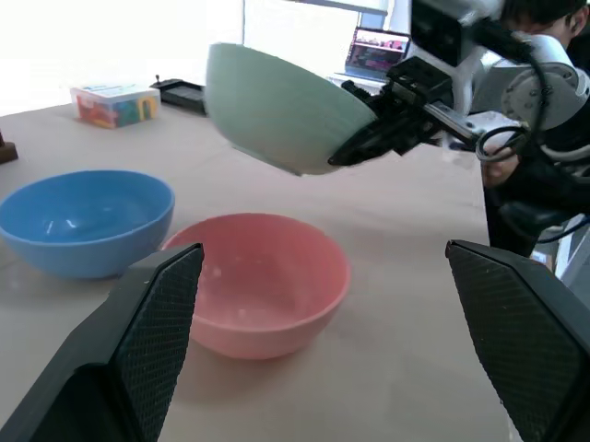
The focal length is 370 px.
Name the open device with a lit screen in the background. It is a laptop.
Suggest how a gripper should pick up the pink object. Pinch its rim with one finger inside and one outside, squeezing gently so that it doesn't tip.
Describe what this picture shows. A robot arm holds a pale green bowl in the air above a table with a blue bowl and a pink bowl on it, while a person and a laptop are visible in the background.
distance from camera to the pink bowl at 263,294? In m, please. Answer in a sentence. The pink bowl at 263,294 lies at roughly 0.294 meters from the camera.
